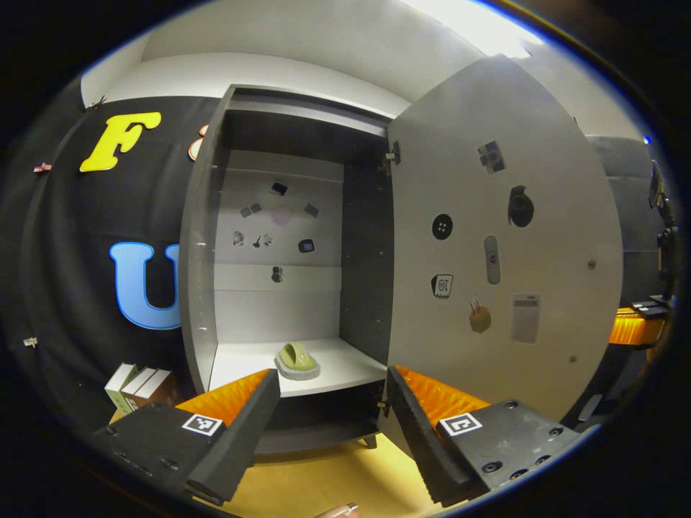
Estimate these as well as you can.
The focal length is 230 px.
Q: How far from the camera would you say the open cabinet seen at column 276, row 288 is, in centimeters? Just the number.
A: 60.7
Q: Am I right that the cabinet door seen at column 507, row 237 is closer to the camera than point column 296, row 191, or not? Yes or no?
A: Yes.
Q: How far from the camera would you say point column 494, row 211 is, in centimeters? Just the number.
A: 24.6
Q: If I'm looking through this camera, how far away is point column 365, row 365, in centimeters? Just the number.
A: 44.6
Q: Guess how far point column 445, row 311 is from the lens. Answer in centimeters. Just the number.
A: 31.1
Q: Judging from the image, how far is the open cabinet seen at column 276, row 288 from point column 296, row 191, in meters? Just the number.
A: 0.325
